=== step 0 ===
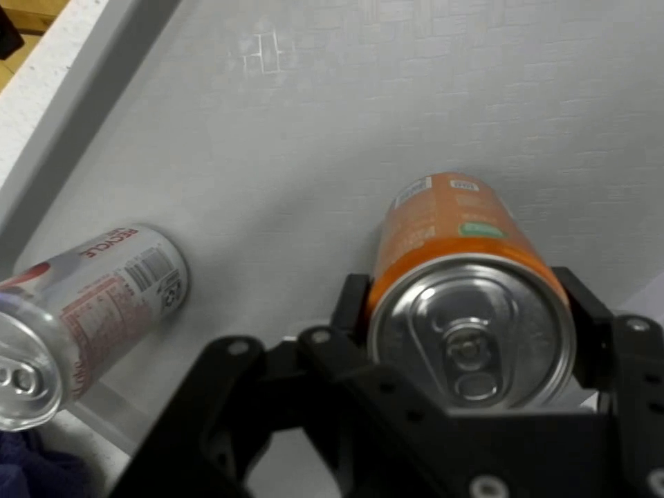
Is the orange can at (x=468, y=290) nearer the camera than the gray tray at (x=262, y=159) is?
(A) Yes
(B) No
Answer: (A) Yes
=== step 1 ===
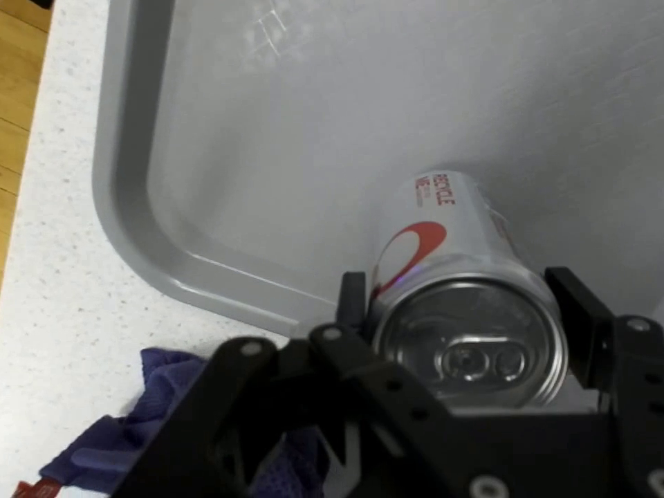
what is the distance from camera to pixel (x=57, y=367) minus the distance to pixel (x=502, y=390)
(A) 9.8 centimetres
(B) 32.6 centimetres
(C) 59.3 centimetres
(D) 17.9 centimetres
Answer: (D) 17.9 centimetres
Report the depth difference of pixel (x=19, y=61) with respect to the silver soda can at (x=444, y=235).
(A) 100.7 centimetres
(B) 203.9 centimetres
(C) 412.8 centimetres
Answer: (A) 100.7 centimetres
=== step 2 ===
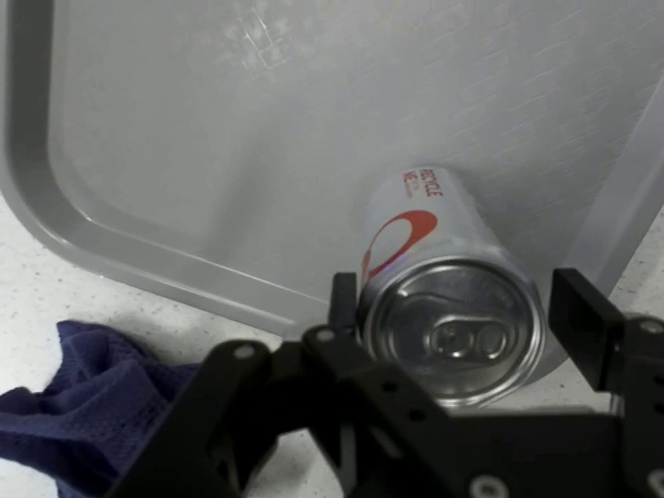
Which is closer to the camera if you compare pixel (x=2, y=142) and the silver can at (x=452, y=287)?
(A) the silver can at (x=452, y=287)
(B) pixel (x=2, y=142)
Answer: (A) the silver can at (x=452, y=287)
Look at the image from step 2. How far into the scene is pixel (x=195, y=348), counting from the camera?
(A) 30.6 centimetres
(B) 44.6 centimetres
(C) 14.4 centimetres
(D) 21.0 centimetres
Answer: (A) 30.6 centimetres
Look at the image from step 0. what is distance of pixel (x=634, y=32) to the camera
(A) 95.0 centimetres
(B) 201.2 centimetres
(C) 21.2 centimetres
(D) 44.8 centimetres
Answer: (C) 21.2 centimetres
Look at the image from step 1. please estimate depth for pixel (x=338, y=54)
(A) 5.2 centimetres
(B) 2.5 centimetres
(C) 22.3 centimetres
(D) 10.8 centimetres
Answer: (C) 22.3 centimetres
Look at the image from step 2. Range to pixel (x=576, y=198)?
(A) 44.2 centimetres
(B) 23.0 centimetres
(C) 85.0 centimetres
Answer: (B) 23.0 centimetres
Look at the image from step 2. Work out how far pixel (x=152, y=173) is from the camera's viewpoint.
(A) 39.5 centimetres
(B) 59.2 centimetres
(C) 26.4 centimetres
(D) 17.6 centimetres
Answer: (C) 26.4 centimetres
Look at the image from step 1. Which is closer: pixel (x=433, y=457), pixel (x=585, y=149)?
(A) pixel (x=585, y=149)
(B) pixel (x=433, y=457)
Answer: (B) pixel (x=433, y=457)
